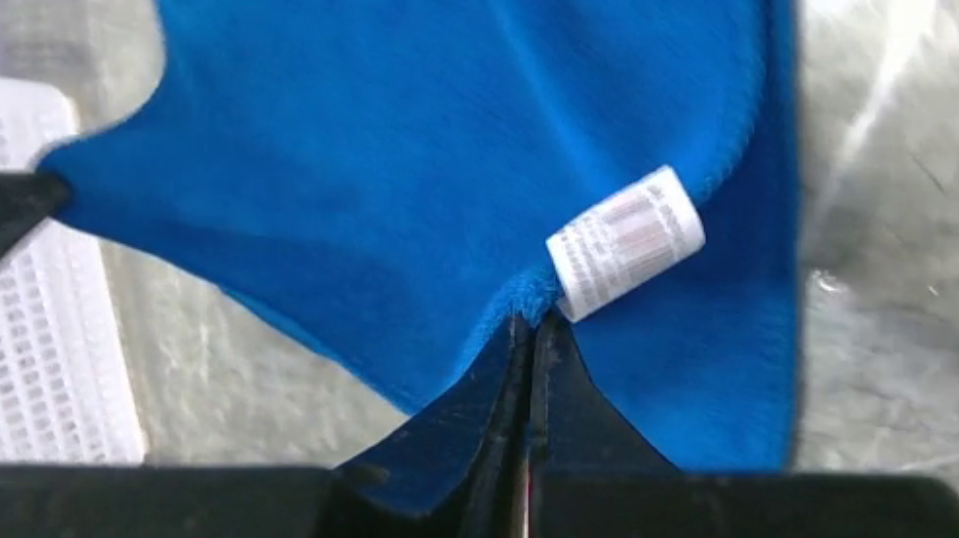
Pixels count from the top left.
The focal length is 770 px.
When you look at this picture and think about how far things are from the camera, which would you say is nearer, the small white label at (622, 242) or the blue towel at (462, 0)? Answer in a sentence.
Comparing the small white label at (622, 242) and the blue towel at (462, 0), the smaller distance from the camera belongs to the small white label.
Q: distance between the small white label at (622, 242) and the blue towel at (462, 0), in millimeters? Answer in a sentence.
The distance of the small white label at (622, 242) from the blue towel at (462, 0) is about 98 millimeters.
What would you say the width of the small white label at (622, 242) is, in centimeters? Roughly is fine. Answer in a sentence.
A gripper closing on the small white label at (622, 242) needs an opening of about 2 centimeters.
